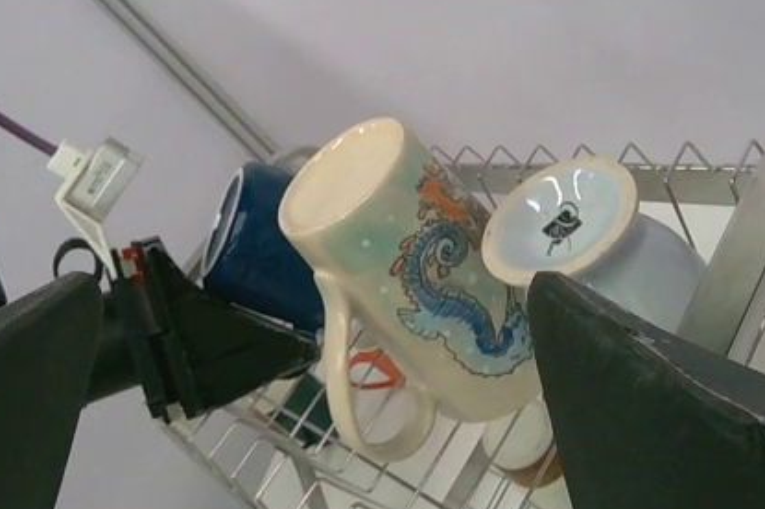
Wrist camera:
Prompt: Does the navy mug at (253, 270) fall inside the left half of the frame?
Response: Yes.

Prompt: If this shot were displayed mirrored, like a selfie preview, is the printed mug at (386, 224) on the left or right of the navy mug at (253, 270)?
Response: Left.

